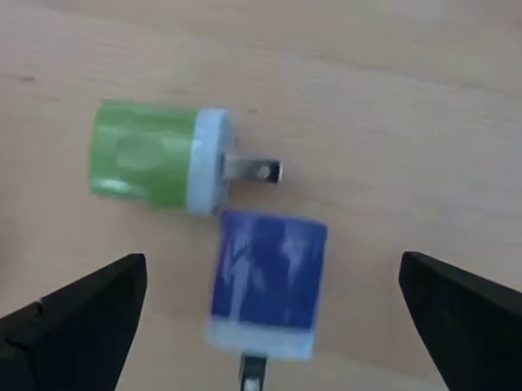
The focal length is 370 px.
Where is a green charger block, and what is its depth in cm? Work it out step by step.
Position in the image: (164, 163)
Opposite edges: (90, 152), (281, 167)
Size in the image = √((281 − 90)² + (167 − 152)²) = 192 px
True size ≈ 5.1 cm
Distance = focal length × true size / size in the image = 370 × 5.1 / 192 = 9.8 cm
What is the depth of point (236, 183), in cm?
12.2
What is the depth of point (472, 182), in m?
0.12
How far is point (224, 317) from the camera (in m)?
0.09
